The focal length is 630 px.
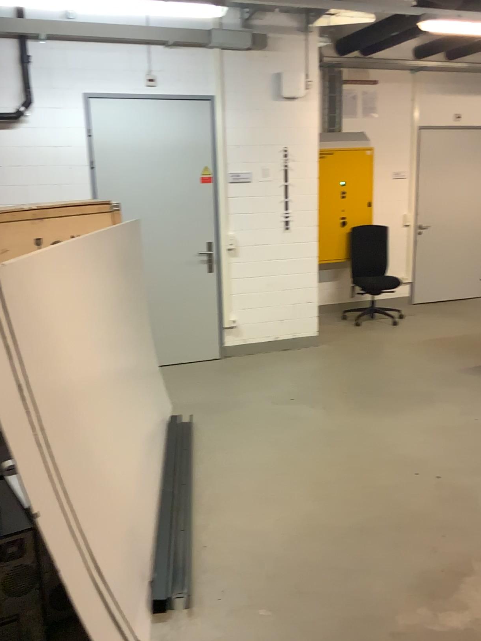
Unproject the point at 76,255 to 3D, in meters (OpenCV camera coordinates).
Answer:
(-0.71, -0.28, 2.74)

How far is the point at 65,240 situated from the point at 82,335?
0.42 meters

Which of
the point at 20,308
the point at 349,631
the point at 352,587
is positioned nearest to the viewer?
the point at 20,308

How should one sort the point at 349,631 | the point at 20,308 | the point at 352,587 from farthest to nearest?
the point at 352,587 > the point at 349,631 > the point at 20,308

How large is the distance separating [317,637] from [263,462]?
1.48 m

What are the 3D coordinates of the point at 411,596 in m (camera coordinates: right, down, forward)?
(0.65, 1.05, 2.39)

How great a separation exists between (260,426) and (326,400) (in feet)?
2.29

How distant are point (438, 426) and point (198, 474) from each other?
5.35ft

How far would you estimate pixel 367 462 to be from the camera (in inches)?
140

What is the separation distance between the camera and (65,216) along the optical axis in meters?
3.73

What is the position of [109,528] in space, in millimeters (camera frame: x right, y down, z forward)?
(-489, 773, 2335)

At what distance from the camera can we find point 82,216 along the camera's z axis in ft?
12.3

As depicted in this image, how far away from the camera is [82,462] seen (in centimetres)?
229

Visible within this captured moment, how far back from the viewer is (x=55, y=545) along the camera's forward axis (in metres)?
1.89

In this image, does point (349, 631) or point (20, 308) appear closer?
point (20, 308)

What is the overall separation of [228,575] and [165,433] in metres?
1.53

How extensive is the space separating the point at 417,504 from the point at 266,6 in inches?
135

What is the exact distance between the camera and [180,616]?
232 cm

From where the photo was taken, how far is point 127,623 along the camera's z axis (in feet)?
6.93

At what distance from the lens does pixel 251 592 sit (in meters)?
2.44

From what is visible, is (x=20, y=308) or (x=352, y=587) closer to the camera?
(x=20, y=308)

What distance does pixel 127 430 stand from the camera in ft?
10.1
